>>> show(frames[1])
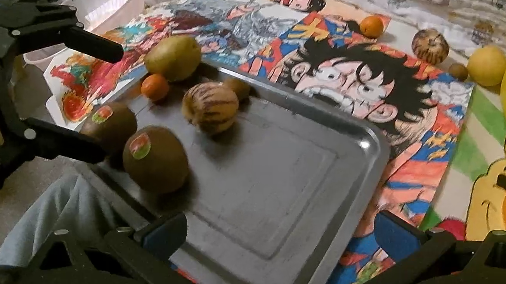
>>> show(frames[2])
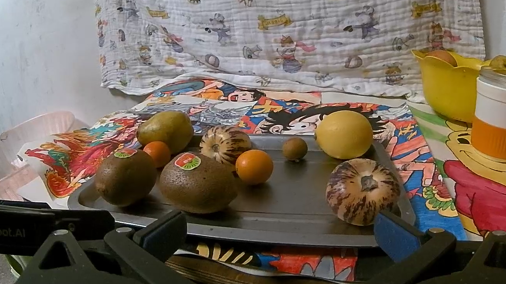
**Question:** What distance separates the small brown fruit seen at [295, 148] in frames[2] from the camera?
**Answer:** about 31.8cm

